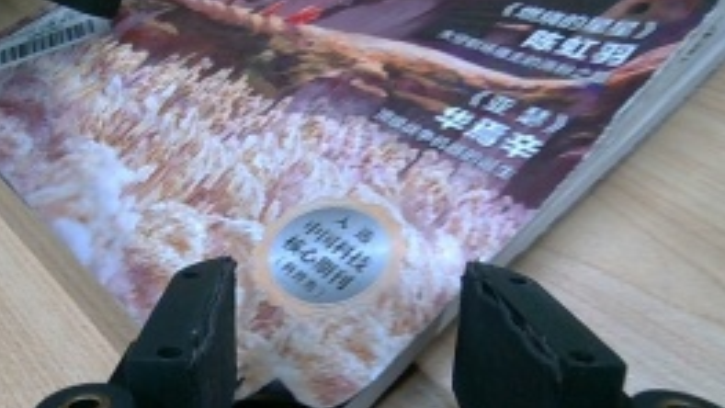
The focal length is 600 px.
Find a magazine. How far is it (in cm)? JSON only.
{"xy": [334, 119], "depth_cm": 14.5}
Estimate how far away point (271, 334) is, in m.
0.10
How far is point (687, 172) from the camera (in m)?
0.14
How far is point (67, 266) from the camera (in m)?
0.15
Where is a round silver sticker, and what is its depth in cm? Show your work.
Pixel: (332, 249)
Endpoints: (271, 255), (390, 255)
Size in pixels = 390 - 271 = 119 px
Real size ≈ 2.2 cm
Depth = focal length · real size / size in pixels = 600 · 2.2 / 119 = 11.1 cm
